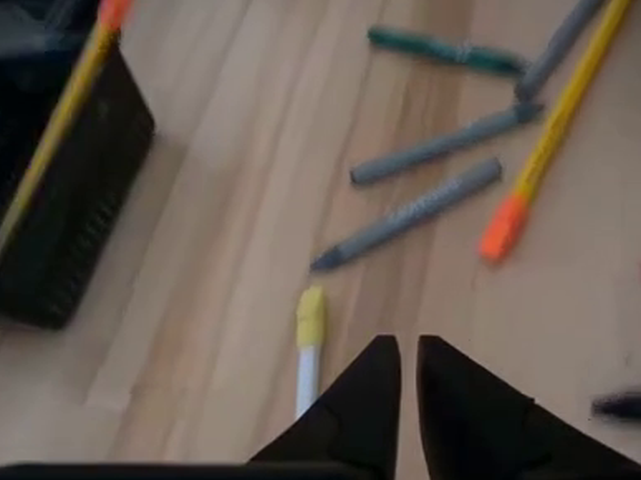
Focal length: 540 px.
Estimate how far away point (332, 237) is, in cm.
23.1
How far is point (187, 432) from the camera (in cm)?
20.8
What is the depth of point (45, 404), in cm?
23.6
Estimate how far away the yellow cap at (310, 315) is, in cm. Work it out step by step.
True span ≈ 2.3 cm
Edges: (310, 288), (310, 345)
Span in pixels = 345 - 288 = 57 px
Distance = focal length × true span / span in pixels = 540 × 2.3 / 57 = 21.8 cm
